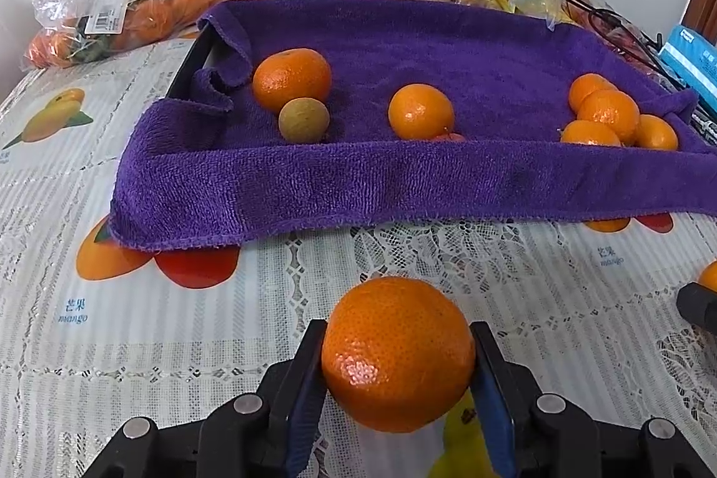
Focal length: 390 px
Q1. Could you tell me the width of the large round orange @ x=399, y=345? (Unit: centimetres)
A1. Maybe 3.9 cm.

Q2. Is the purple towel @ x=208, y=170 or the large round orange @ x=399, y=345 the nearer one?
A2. Looks like the large round orange.

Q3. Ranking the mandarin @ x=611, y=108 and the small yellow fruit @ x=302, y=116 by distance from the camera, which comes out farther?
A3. the mandarin

